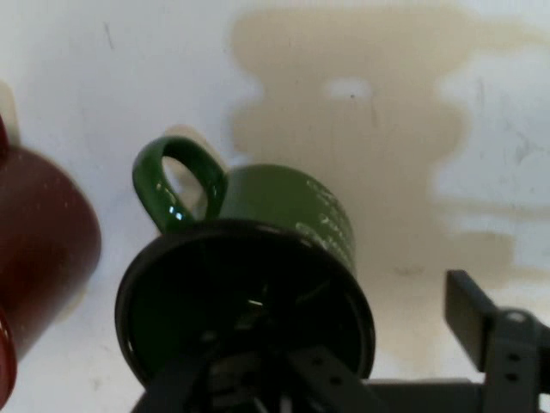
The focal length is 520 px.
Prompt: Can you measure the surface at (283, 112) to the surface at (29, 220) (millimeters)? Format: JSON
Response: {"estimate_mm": 114}

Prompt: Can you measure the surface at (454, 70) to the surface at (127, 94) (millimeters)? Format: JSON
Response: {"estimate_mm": 138}

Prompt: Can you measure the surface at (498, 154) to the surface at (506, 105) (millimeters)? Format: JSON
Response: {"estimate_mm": 21}

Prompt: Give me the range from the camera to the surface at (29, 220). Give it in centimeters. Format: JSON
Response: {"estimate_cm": 21.3}

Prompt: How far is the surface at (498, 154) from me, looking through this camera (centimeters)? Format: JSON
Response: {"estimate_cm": 22.1}

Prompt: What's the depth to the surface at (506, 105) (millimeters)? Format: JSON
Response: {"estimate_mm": 213}

